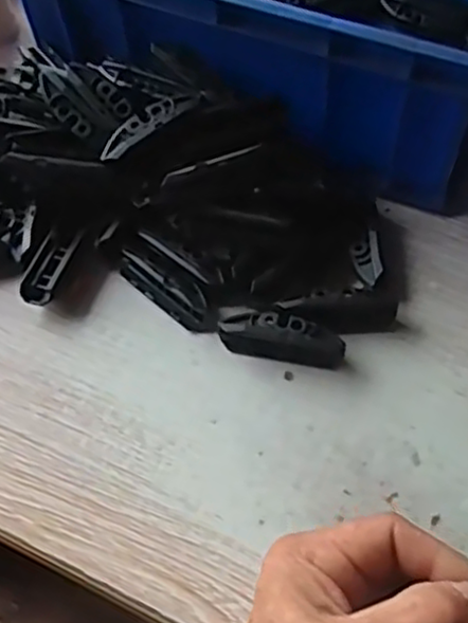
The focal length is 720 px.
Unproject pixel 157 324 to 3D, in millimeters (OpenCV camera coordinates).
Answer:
(-45, 7, 432)

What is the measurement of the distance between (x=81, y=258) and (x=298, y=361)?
0.483 ft

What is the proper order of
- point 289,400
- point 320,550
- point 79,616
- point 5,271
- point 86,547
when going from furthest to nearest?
point 79,616 > point 5,271 > point 289,400 > point 86,547 > point 320,550

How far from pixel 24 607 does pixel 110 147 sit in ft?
2.782

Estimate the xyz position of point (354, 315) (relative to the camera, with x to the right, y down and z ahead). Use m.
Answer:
(0.071, 0.002, 0.419)

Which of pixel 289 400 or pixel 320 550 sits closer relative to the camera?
pixel 320 550

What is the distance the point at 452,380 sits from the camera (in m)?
0.407

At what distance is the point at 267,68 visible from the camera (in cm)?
42.9

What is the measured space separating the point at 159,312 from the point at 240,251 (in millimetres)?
61

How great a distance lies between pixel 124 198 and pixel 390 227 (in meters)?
0.174

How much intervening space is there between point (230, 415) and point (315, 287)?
94 millimetres

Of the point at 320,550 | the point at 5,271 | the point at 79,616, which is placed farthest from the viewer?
the point at 79,616

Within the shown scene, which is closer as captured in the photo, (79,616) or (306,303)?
(306,303)

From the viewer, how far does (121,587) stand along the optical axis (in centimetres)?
35.5

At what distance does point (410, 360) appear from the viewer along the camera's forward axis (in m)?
0.415

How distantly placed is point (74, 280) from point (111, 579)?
17.3 centimetres

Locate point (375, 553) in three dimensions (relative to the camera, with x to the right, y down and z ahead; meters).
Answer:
(0.056, 0.095, 0.286)

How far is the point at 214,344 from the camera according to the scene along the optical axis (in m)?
0.423

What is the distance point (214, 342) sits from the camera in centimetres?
42.3

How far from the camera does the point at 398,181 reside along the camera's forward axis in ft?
1.538

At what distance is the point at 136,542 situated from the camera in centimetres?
36.6

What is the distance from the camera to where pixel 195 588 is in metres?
0.352

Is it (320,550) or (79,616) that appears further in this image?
(79,616)
